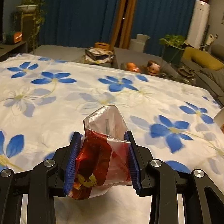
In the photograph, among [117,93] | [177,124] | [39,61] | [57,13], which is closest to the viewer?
[177,124]

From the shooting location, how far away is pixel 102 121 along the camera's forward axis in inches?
4.37

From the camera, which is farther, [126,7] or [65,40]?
[65,40]

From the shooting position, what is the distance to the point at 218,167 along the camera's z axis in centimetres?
21.4

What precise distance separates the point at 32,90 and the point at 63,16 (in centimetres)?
293.0

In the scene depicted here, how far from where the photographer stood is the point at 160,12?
96.47 inches

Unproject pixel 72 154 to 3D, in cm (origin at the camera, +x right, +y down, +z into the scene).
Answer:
(-2.4, 2.6, 8.6)

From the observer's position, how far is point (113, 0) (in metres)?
2.282

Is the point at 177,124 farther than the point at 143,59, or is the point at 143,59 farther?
the point at 143,59

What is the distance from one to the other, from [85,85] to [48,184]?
1.025ft

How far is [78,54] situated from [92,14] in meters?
0.912

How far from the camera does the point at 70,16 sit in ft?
7.996

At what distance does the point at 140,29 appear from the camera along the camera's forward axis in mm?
2683

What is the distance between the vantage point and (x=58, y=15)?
2.375m

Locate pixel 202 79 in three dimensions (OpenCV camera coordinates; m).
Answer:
(1.151, -0.388, 1.577)

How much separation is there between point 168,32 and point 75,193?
3421 mm

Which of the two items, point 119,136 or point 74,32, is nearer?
point 119,136

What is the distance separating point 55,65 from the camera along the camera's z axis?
417 mm

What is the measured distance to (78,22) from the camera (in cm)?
252.3

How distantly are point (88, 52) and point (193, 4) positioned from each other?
281.2 centimetres

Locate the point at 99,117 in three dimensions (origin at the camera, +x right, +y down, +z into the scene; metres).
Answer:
(-0.009, 0.004, 0.111)

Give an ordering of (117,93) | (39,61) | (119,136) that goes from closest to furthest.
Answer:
(119,136), (117,93), (39,61)

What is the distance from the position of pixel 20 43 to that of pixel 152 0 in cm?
259.1
